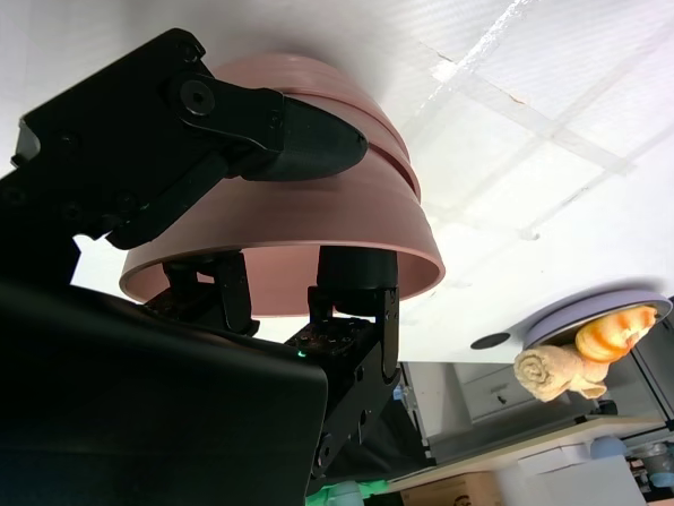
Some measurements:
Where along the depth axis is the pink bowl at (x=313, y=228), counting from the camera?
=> About 11.8 centimetres
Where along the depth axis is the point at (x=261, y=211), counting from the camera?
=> About 11.8 centimetres
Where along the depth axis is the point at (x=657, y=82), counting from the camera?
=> About 27.6 centimetres
